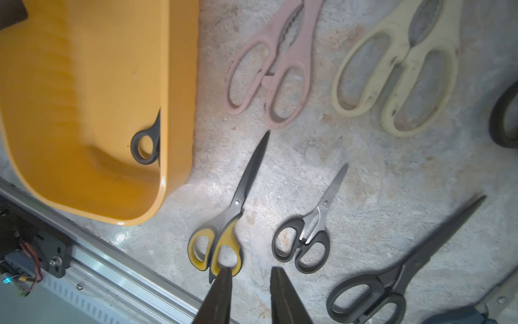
**How far in front of the end effector tip, along its axis, is the yellow-and-black scissors at 237,208?**
0.098 m

**Looking at the image, does the yellow-and-black scissors at 237,208 sit to the right of the end effector? (Y/N)**
N

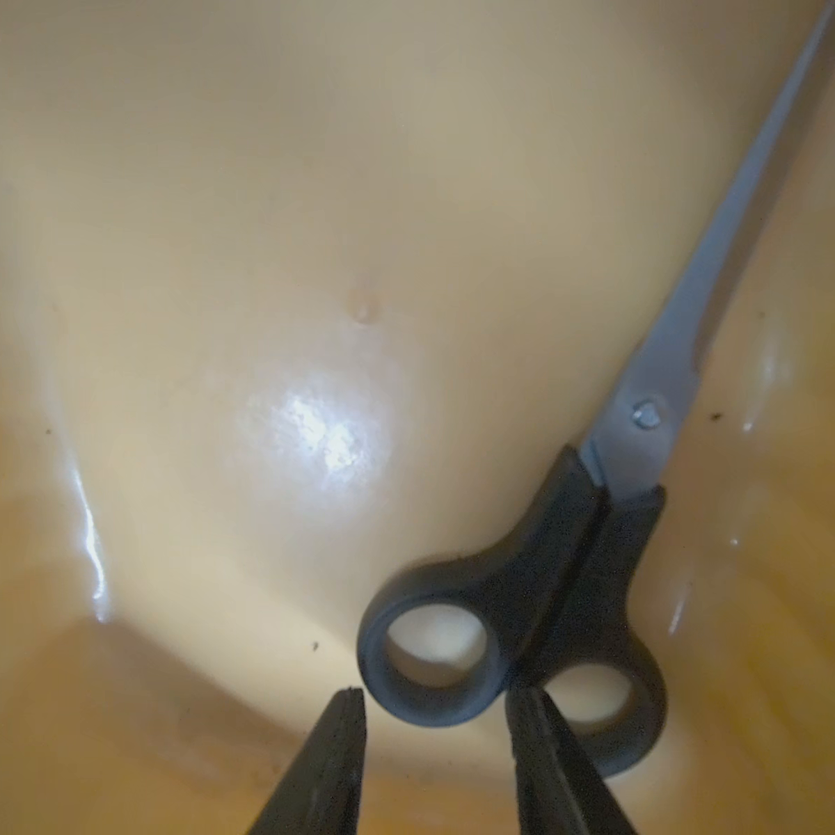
**How far in front of the end effector tip, along its axis, is the black-handled scissors at 636,433?**
0.017 m

**Looking at the image, does the storage box at 152,289 sit to the right of the end effector? (Y/N)**
N

